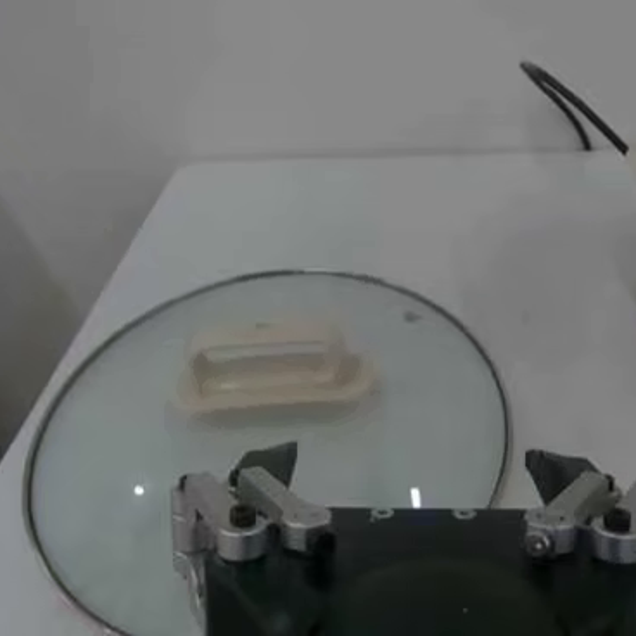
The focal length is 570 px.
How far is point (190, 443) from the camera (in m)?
0.327
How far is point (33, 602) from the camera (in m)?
0.264
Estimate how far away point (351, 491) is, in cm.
30.3
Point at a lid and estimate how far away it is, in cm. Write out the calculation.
Pixel: (405, 439)
Opposite edges: (29, 534), (472, 340)
Size in pixels = √((472 − 29)² + (534 − 340)²) = 484 px
True size ≈ 27.7 cm
Distance = focal length × true size ÷ size in pixels = 570 × 27.7 ÷ 484 = 32.6 cm
